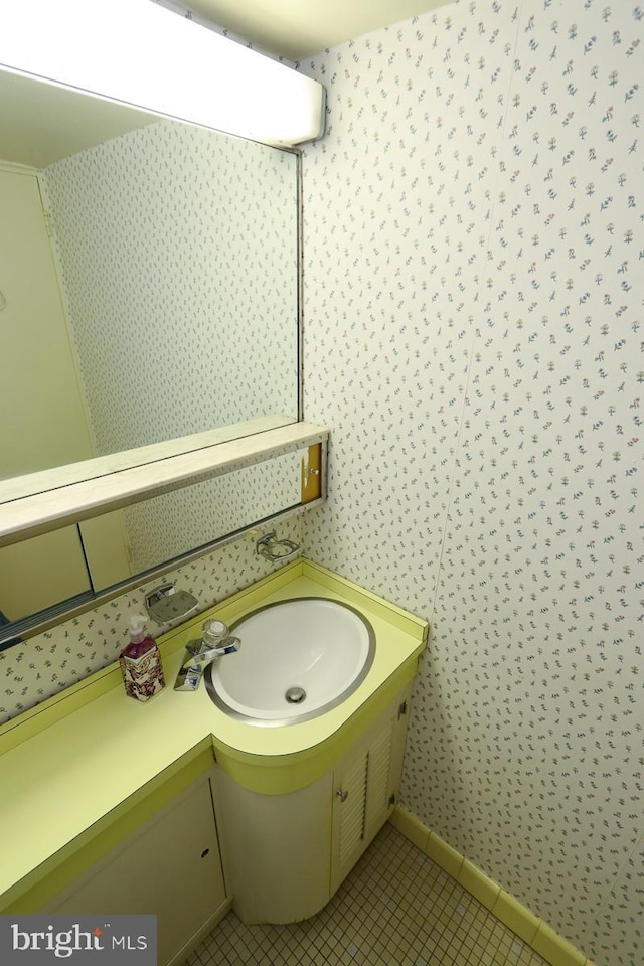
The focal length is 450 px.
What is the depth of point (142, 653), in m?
1.104
